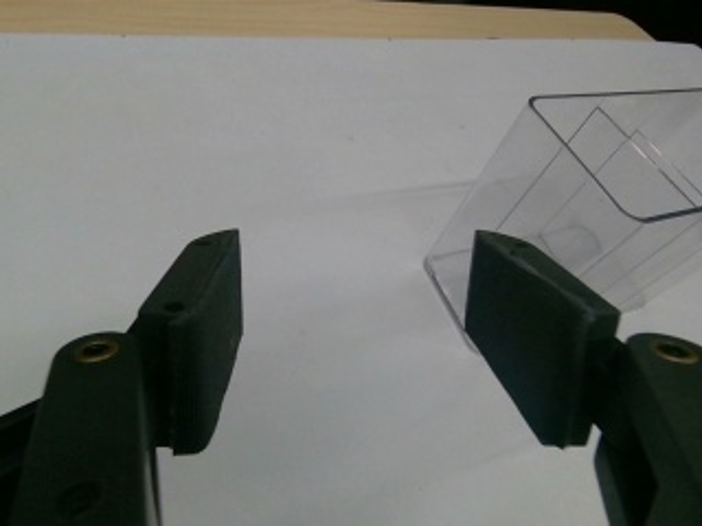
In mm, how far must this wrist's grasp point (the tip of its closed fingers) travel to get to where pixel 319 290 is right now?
117

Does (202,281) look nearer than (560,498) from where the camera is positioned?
Yes

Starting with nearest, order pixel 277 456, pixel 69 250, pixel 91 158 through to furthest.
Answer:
pixel 277 456 → pixel 69 250 → pixel 91 158

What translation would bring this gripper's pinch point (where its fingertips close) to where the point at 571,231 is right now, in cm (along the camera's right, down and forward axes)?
(7.6, -1.9, 6.3)

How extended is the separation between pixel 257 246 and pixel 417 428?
112 mm

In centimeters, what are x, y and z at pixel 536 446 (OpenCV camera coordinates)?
(8.1, 8.1, 21.4)

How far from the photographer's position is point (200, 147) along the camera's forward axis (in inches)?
10.24

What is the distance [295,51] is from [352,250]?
0.572ft

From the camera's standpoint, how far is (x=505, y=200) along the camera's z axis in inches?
7.91

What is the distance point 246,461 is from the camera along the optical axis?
0.578 ft

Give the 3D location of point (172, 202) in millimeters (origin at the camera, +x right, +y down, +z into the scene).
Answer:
(-90, -30, 234)

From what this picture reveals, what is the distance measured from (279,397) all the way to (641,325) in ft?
0.689

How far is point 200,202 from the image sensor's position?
0.783 feet

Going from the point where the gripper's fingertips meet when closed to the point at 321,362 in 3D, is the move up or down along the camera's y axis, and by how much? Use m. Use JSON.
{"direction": "down", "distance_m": 0.036}

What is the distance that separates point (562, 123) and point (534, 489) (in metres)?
0.152

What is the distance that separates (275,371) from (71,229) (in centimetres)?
11.4

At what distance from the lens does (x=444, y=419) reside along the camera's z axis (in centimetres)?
21.0

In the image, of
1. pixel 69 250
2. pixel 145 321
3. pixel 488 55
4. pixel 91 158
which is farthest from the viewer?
pixel 488 55

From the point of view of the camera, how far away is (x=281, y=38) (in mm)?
343

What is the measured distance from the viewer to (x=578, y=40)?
481 mm

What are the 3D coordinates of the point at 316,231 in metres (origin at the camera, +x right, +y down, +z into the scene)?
(-0.018, -0.017, 0.250)

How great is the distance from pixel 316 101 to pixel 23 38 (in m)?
0.180

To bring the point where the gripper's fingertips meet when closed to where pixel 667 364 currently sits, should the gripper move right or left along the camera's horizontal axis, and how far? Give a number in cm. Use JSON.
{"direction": "right", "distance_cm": 4.1}

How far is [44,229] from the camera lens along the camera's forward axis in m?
0.206

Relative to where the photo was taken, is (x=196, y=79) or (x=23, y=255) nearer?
(x=23, y=255)

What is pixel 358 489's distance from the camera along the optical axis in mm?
182

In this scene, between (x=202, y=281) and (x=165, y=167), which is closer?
(x=202, y=281)
